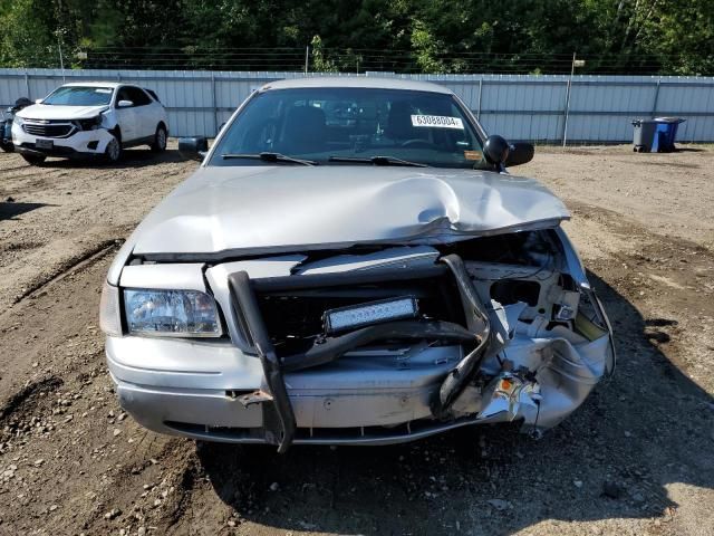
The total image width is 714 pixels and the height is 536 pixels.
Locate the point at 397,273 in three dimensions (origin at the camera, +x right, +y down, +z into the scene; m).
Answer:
(0.15, 0.02, 2.32)

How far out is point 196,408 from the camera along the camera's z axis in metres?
2.22

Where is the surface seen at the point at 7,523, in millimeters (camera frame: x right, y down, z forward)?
(-1382, 1008, 2416)

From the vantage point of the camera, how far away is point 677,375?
3693mm

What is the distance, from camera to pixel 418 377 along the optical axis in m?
2.23

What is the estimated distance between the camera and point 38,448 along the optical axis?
2.90m

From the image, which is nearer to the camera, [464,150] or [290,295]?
[290,295]

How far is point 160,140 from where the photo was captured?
15320 millimetres

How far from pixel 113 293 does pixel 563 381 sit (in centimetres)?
188

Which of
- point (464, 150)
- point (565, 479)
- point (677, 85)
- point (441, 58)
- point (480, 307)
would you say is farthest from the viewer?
point (441, 58)

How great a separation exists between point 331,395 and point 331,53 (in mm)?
25147

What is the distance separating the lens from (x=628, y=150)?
18891mm

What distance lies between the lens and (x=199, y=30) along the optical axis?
26172mm

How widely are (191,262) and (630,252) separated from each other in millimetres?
5270

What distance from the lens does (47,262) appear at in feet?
18.8

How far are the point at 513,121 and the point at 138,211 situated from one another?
15.0 meters

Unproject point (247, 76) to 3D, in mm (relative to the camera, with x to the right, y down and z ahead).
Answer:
(-3508, -6108, 19516)

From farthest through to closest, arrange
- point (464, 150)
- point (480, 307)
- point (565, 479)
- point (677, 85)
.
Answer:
point (677, 85) → point (464, 150) → point (565, 479) → point (480, 307)

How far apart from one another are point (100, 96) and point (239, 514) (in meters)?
12.6

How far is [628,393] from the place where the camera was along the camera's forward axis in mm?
3467

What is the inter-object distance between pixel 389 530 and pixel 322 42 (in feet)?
83.5

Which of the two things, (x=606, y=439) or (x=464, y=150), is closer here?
(x=606, y=439)

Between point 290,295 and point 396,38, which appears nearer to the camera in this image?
point 290,295
